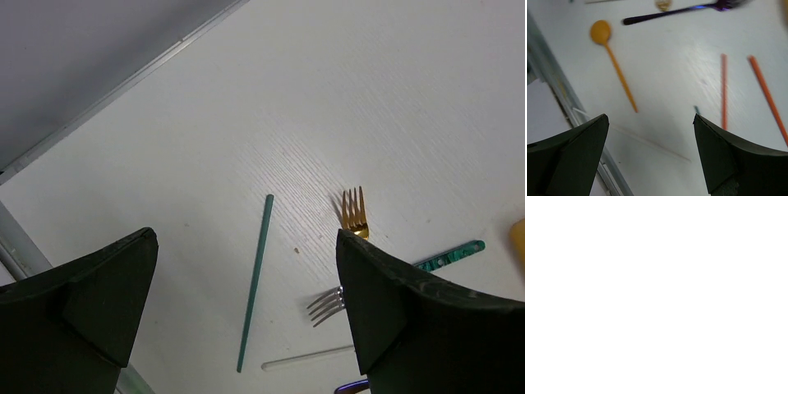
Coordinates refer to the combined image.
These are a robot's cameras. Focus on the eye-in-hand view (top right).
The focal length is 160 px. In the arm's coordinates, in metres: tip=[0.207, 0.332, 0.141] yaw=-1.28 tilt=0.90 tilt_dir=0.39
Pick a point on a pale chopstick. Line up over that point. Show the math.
Pale chopstick: at (649, 140)
Where the gripper would land: (662, 110)
Gap right in the picture ≈ -0.021 m
Gap up in the picture ≈ -0.054 m
Picture right, in the arm's axes = (cos(yaw), sin(yaw)) = (cos(-1.28), sin(-1.28)) = (0.287, -0.958)
Picture up, in the arm's axes = (-sin(yaw), cos(yaw)) = (0.958, 0.287)
Move = gap right × picture right + gap up × picture up = -0.021 × (0.287, -0.958) + (-0.054) × (0.958, 0.287) = (-0.058, 0.005) m
Goal = tip + move = (0.207, 0.332) + (-0.058, 0.005) = (0.149, 0.337) m
Distance to move = √((-0.058)² + 0.005²) = 0.058 m
Already lined up (within 0.02 m)? 0.058 ≥ 0.02, so no
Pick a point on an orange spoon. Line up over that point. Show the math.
Orange spoon: at (613, 61)
Where the gripper would land: (662, 110)
Gap right in the picture ≈ -0.087 m
Gap up in the picture ≈ 0.085 m
Picture right, in the arm's axes = (cos(yaw), sin(yaw)) = (cos(-1.28), sin(-1.28)) = (0.287, -0.958)
Picture up, in the arm's axes = (-sin(yaw), cos(yaw)) = (0.958, 0.287)
Move = gap right × picture right + gap up × picture up = -0.087 × (0.287, -0.958) + 0.085 × (0.958, 0.287) = (0.056, 0.108) m
Goal = tip + move = (0.207, 0.332) + (0.056, 0.108) = (0.263, 0.440) m
Distance to move = √(0.056² + 0.108²) = 0.122 m
Already lined up (within 0.02 m)? 0.122 ≥ 0.02, so no
